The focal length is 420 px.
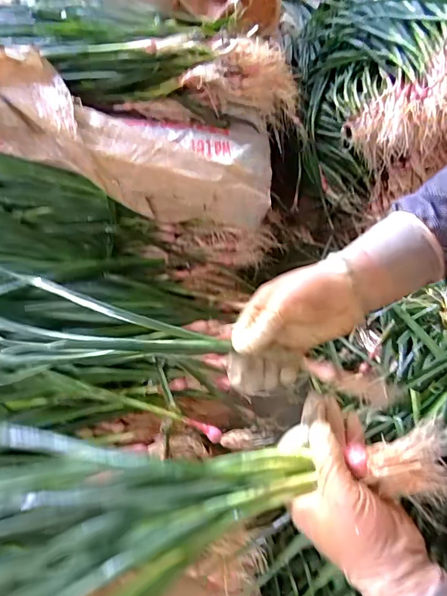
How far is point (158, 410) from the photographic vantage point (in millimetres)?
454

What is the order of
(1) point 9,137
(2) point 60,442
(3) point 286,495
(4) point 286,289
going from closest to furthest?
(3) point 286,495 < (4) point 286,289 < (2) point 60,442 < (1) point 9,137

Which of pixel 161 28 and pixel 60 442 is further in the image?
pixel 161 28

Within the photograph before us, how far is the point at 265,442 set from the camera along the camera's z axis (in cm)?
44.4

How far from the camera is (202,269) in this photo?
607 millimetres

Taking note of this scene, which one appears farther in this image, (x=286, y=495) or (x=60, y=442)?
(x=60, y=442)

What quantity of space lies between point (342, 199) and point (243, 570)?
0.628m

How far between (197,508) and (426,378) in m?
0.309

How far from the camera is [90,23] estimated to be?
66.8 centimetres

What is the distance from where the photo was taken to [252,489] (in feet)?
1.002

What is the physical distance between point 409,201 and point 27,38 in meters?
0.624

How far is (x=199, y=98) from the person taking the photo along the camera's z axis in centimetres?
65.9

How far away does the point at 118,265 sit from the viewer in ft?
1.837

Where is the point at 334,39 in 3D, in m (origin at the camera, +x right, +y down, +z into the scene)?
(0.229, -0.528, 0.840)

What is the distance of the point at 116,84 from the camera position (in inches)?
24.64

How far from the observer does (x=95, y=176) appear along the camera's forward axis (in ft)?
1.732

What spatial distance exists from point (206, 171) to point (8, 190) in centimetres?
25.3

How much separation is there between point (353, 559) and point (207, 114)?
0.640 metres

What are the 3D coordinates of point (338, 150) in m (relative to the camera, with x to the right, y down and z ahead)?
(0.227, -0.290, 0.804)

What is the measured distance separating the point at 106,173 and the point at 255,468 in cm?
38.4

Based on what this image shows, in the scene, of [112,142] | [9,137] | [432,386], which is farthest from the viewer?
[9,137]

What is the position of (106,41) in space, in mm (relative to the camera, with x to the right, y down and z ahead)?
(-173, -381, 636)

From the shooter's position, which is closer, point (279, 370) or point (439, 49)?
point (279, 370)
